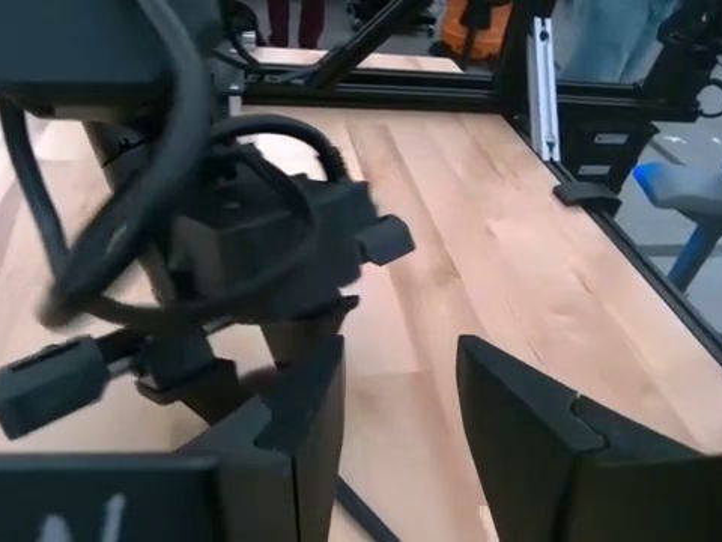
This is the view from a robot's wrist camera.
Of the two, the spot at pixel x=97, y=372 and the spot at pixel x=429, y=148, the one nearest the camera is the spot at pixel x=97, y=372.
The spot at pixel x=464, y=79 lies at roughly 58.8 centimetres from the camera.
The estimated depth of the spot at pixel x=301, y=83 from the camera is 51.2 centimetres.
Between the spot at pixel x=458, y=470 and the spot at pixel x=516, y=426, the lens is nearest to the spot at pixel x=516, y=426.
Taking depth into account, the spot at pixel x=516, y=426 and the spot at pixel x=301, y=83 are 49.7 centimetres apart.
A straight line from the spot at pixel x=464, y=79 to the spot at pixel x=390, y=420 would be 46.7 centimetres long.
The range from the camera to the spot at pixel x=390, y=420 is 25.5 centimetres.
